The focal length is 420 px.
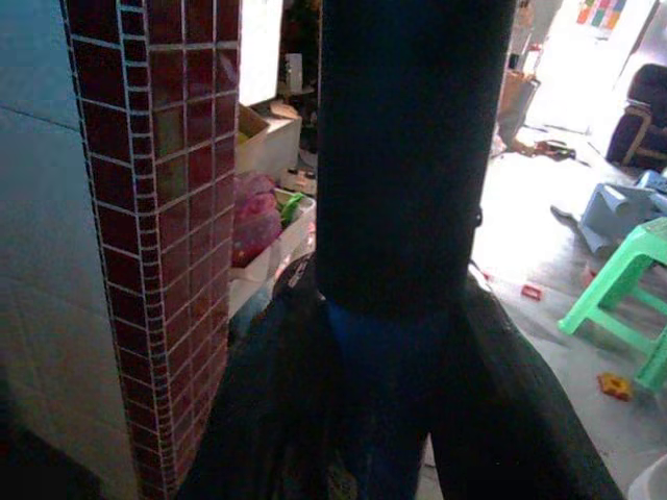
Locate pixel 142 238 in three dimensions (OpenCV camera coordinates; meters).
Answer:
(-0.186, -0.007, 0.407)

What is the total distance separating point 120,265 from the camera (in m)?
0.434

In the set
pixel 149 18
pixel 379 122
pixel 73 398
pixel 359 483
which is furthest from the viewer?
pixel 73 398

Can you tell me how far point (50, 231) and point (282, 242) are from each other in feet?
1.674

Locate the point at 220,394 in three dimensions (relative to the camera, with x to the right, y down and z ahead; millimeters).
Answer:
(-16, 21, 61)

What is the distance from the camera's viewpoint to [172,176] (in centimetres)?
40.6

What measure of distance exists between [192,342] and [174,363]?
0.125 feet

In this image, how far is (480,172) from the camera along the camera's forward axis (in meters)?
0.061

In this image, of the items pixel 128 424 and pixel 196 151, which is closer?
pixel 196 151

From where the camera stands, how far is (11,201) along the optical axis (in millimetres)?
481

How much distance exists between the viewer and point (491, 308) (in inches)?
2.65

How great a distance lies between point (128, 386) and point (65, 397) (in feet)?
0.707

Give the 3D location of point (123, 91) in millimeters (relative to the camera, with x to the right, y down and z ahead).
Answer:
(-170, -124, 339)

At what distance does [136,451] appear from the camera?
616 mm

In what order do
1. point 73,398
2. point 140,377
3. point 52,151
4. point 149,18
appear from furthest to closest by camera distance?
1. point 73,398
2. point 140,377
3. point 52,151
4. point 149,18

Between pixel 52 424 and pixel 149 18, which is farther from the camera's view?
pixel 52 424

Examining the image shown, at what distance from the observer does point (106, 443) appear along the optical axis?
684 mm

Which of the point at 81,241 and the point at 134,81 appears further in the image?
the point at 81,241

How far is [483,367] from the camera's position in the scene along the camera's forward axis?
0.200 feet

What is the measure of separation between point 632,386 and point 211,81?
1.353 metres

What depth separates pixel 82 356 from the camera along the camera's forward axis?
22.93 inches

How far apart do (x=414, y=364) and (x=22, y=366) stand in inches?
31.84

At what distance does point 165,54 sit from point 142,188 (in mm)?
115
